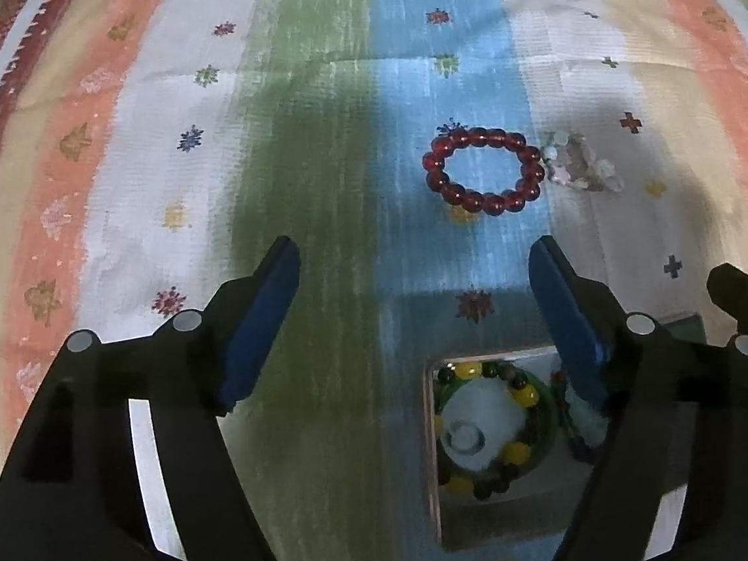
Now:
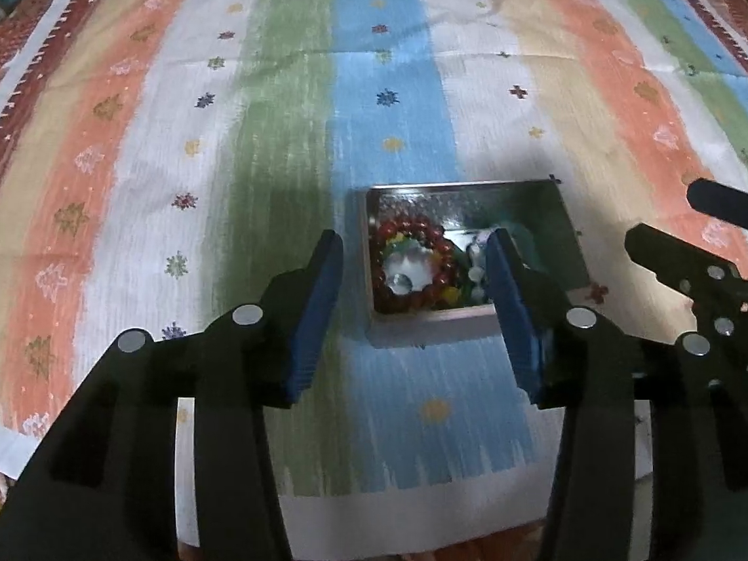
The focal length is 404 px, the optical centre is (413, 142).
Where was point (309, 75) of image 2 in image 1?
[337, 97]
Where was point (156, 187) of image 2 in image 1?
[132, 274]
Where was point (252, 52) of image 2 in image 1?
[258, 56]
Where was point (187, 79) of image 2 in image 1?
[168, 103]
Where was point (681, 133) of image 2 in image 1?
out of view
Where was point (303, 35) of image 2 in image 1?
[330, 28]
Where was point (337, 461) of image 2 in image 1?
out of view
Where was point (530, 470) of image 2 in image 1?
out of view
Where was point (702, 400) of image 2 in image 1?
on the gripper
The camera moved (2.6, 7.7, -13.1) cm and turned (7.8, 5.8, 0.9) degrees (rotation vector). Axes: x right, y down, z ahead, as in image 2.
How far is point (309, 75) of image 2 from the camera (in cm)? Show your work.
In image 1: (337, 97)
Lens distortion: small
Corrected for the turn = (337, 97) rotated by (-7.8, -5.8, -0.9) degrees = (294, 153)
Disparity in y = 153 - 75 = 78 px
Pixels from centre = 153 - 142 = 11 px
Depth = (focal length · move down - pixels from centre · move ahead) / disparity = (404 · 7.7 - 11 · (-13.1)) / 78 = (3110.8 - (-144.1)) / 78 = 3254.9 / 78 = 41.7 cm
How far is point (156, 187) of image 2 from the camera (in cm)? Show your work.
In image 1: (132, 274)
Lens distortion: too large to triangulate
Depth by eye ≈ 30.8 cm
